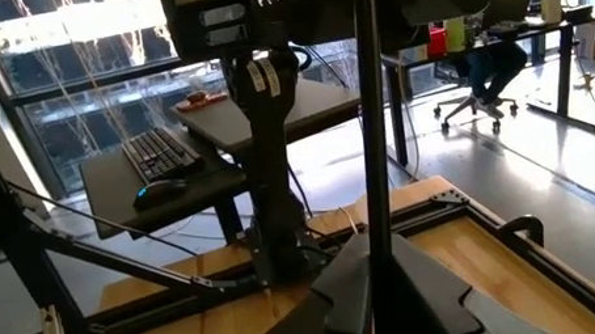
Q: From the camera's viewpoint, is pixel 228,126 closer in than pixel 543,220? True or false?
A: true
Q: How far away from the viewer does pixel 264,45 sit (m)? Just the number.
A: 0.19
Q: Give the depth of pixel 144,46 relative to the camera. Give it in m. Just the number.
A: 3.41
Q: distance pixel 543,220 and pixel 543,182
Give it in m. Just the number.
A: 0.40
Q: Checking: how far is pixel 547,30 from my camera right now (m)? Just the number.
A: 2.39
Q: For the log: distance between pixel 264,45 and pixel 228,126 (m)? Just the number.
A: 1.02
